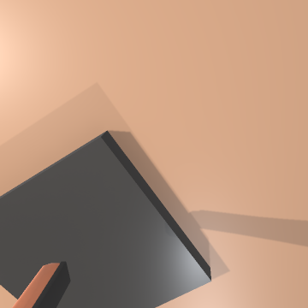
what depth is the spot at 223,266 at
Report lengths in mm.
138mm
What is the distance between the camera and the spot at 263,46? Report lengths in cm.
9.8cm
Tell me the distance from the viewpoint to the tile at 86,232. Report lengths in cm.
12.8cm
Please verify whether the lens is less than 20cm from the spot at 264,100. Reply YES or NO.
YES
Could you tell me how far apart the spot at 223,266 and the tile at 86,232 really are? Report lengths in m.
0.071m
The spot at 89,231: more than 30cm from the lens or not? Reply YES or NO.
NO
